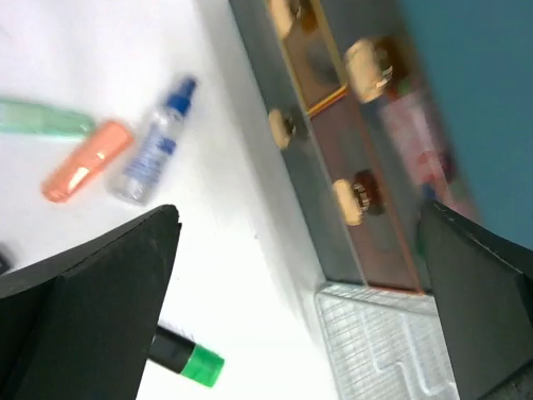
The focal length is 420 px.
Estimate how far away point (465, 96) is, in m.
0.26
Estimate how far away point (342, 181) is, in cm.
34.0
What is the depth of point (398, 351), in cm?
46.6
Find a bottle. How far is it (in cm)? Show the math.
Pixel: (136, 184)
Edges: (124, 200), (195, 83)
Size in the image = sqrt((195 - 124)**2 + (200 - 83)**2) = 137 px
True size ~ 12.7 cm
Distance from the camera = focal length * true size / size in the image = 420 * 12.7 / 137 = 38.9 cm
